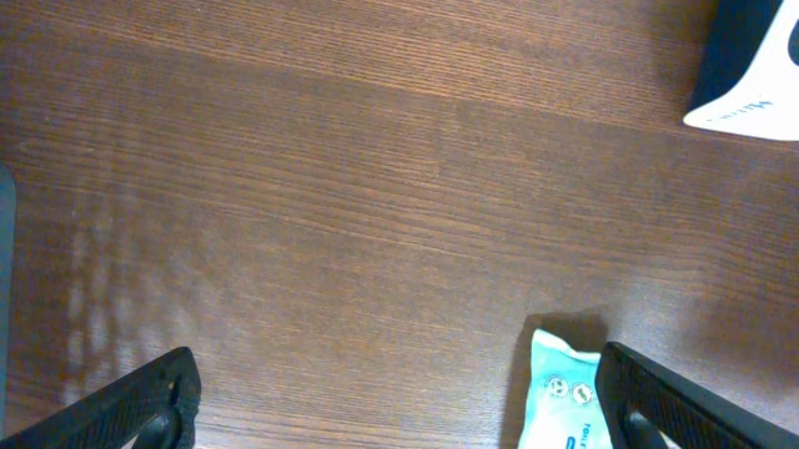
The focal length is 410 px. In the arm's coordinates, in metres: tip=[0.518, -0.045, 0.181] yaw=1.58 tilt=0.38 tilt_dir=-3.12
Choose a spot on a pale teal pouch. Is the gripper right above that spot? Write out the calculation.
Pale teal pouch: at (564, 419)
Spot straight below the gripper: (400, 251)
Gap right in the image ≈ 0.111 m
Gap up in the image ≈ -0.108 m
Image right, in the arm's axes = (cos(yaw), sin(yaw)) = (cos(1.58), sin(1.58)) = (-0.009, 1.000)
Image up, in the arm's axes = (-sin(yaw), cos(yaw)) = (-1.000, -0.009)
Move = gap right * image right + gap up * image up = 0.111 * (-0.009, 1.000) + (-0.108) * (-1.000, -0.009) = (0.107, 0.112) m
Target = tip + move = (0.518, -0.045) + (0.107, 0.112) = (0.625, 0.067) m
Length of the move = sqrt(0.107^2 + 0.112^2) = 0.155 m
Lined up (within 0.02 m)? 0.155 >= 0.02, so no
